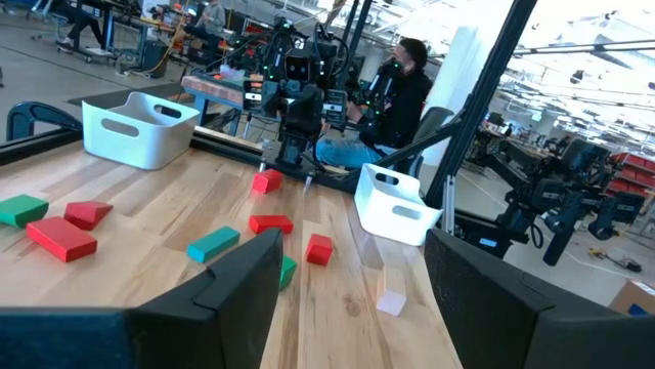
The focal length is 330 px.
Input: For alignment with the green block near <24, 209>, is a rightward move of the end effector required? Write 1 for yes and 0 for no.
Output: 0
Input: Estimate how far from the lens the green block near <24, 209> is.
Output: 338 mm
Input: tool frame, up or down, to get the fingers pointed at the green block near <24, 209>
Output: down
